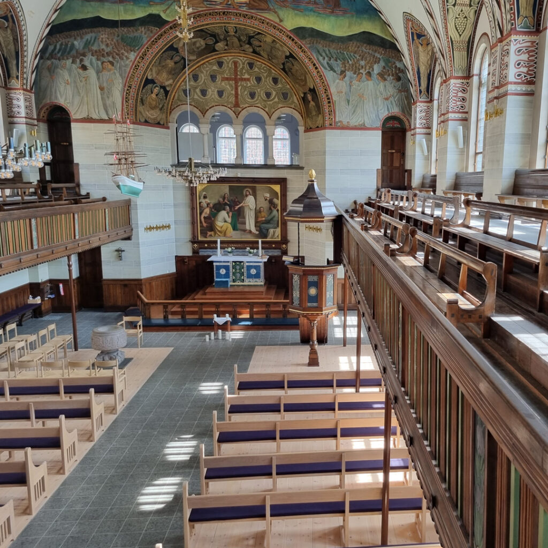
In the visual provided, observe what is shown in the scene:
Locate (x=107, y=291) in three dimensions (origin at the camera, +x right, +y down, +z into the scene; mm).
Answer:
(-6316, 661, 18562)

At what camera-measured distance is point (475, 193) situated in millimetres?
11172

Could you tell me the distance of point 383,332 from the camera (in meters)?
4.86

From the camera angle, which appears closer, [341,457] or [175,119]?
[341,457]

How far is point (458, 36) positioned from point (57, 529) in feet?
45.7

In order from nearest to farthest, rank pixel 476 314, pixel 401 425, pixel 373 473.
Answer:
pixel 476 314 → pixel 401 425 → pixel 373 473

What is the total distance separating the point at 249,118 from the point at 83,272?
30.6ft

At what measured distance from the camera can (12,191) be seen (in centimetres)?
1605

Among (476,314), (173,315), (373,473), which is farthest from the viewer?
(173,315)

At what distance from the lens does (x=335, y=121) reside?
1778 centimetres

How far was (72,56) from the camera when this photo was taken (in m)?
17.1

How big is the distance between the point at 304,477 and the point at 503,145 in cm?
771

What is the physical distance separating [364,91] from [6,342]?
14.2 metres

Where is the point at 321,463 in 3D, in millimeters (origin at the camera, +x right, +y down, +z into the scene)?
(659, 2612, 6723)

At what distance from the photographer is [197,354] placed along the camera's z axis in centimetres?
1338

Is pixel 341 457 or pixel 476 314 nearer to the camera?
pixel 476 314

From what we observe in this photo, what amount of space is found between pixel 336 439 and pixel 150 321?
32.6 ft

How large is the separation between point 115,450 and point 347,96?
14253 mm

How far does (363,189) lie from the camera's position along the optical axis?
18422 mm

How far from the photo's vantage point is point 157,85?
18266 millimetres

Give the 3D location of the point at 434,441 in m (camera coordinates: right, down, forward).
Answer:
(0.92, 0.96, 2.81)

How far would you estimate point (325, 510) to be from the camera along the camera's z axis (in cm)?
597

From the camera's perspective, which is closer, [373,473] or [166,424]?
[373,473]
